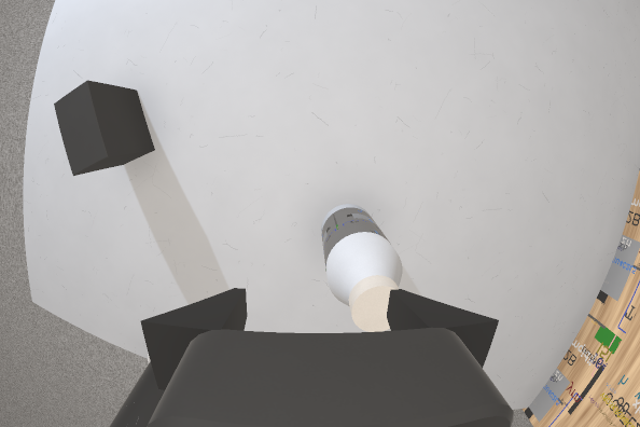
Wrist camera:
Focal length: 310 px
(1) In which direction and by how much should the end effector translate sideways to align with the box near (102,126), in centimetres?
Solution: Left by 16.3cm
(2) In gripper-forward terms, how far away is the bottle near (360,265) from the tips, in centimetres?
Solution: About 4.0cm
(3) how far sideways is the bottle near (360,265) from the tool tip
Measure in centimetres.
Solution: Right by 2.7cm
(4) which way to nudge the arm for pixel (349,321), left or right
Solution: Right
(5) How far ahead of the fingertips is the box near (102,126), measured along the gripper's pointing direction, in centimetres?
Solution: About 8.4cm
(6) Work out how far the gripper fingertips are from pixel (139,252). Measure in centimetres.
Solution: About 25.3cm
